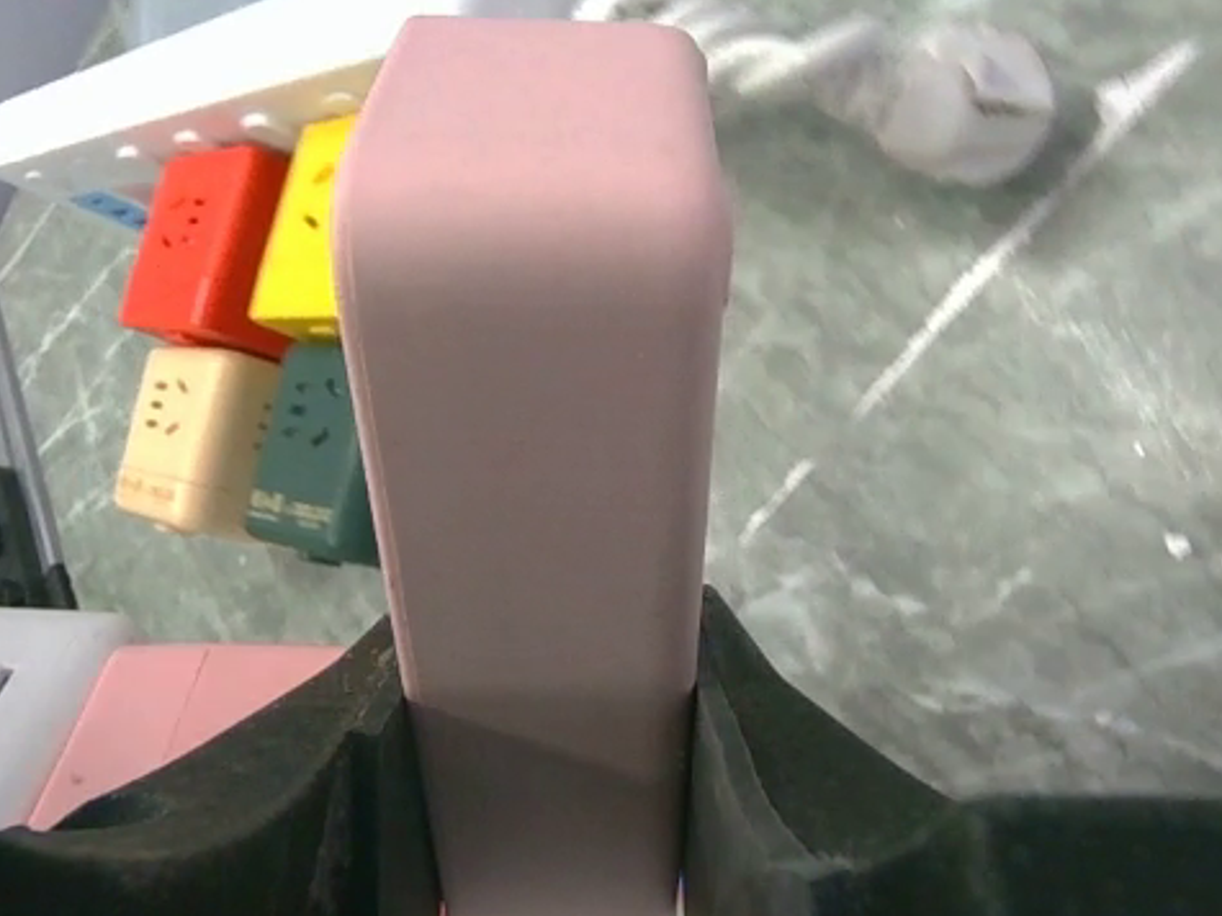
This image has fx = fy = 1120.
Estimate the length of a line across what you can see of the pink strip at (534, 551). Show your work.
True size ~ 2.6 cm
Edge pixels: (384, 551), (703, 551)
Size in pixels = 703 - 384 = 319 px
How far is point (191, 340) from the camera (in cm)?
35.5
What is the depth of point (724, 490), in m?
0.280
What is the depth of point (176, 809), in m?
0.074
